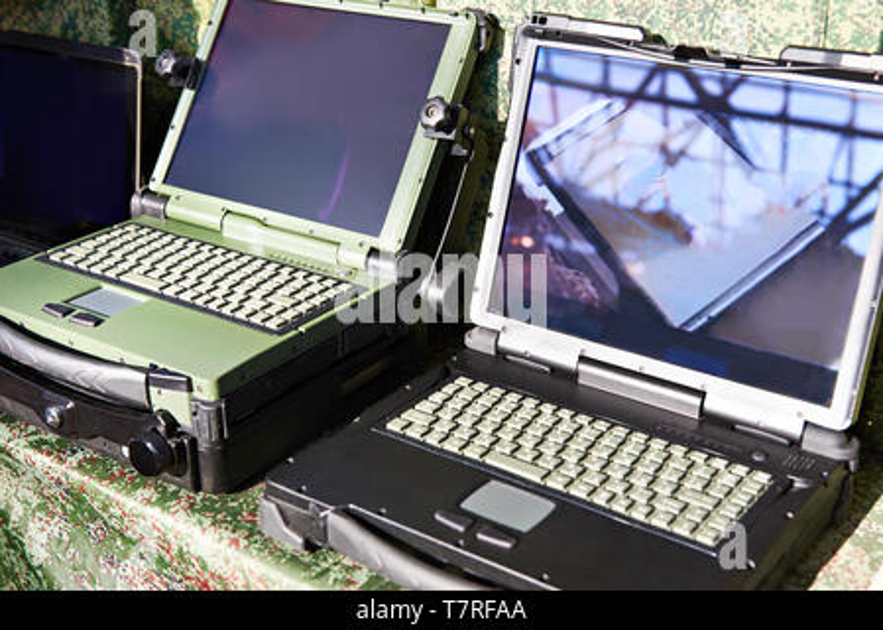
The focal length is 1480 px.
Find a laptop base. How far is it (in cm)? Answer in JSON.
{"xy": [541, 548], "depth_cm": 95.9}
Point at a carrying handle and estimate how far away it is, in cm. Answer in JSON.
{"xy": [390, 558], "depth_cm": 97.0}
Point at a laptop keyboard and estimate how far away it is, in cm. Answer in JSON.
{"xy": [587, 457], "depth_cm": 104.4}
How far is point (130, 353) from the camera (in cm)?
108.8
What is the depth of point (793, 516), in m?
0.984
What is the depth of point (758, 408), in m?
1.068
